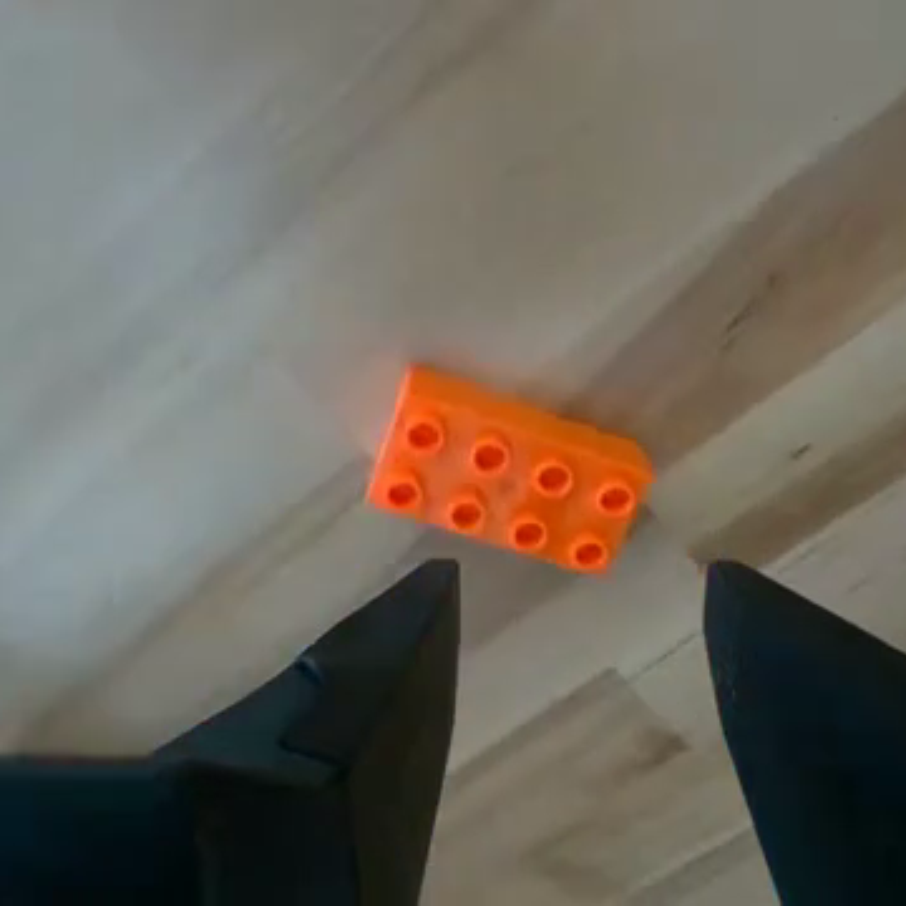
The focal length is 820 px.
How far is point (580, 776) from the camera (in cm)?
25.4
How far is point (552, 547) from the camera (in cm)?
19.9
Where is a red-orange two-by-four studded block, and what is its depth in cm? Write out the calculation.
Position in the image: (497, 469)
Edge pixels: (388, 433), (631, 514)
Span in pixels = √((631 - 388)² + (514 - 433)²) = 256 px
True span ≈ 6.0 cm
Distance from the camera = focal length × true span / span in pixels = 820 × 6.0 / 256 = 19.2 cm
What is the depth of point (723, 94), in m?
0.175
